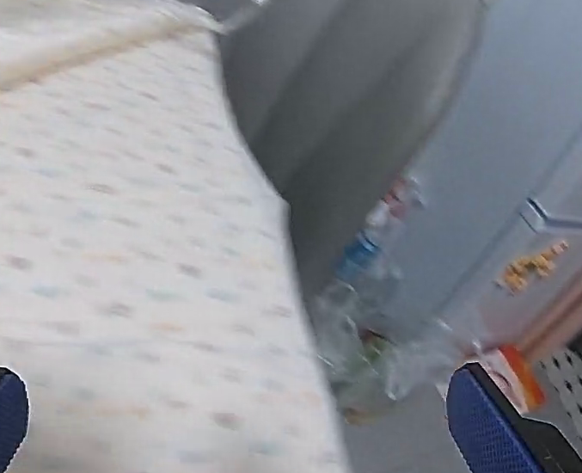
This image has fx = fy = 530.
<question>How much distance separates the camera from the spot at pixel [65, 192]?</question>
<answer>approx. 278 millimetres</answer>
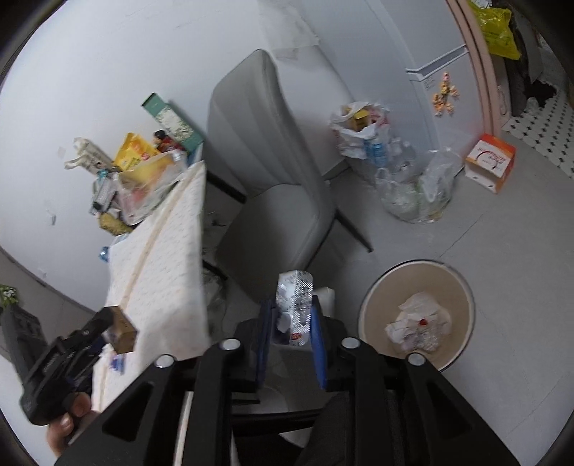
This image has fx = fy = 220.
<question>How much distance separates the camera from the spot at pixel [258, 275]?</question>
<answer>approx. 647 millimetres</answer>
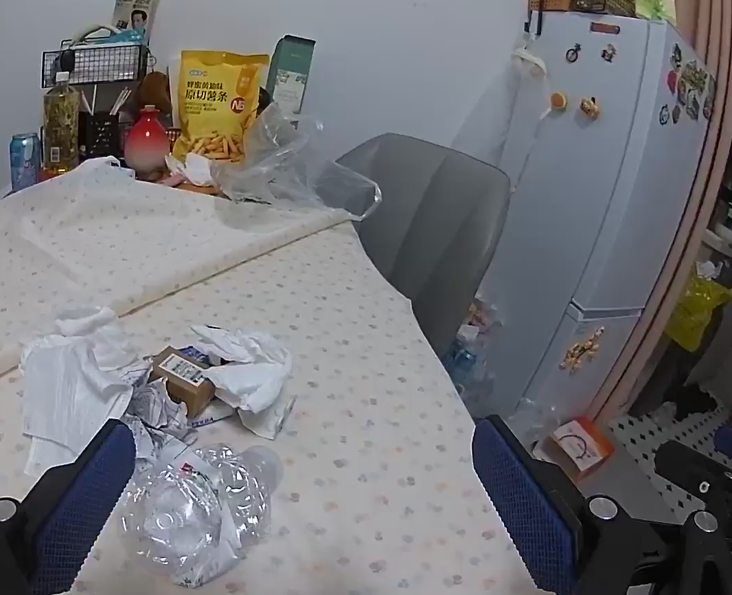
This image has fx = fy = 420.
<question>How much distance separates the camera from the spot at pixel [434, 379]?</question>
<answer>approx. 410 millimetres</answer>
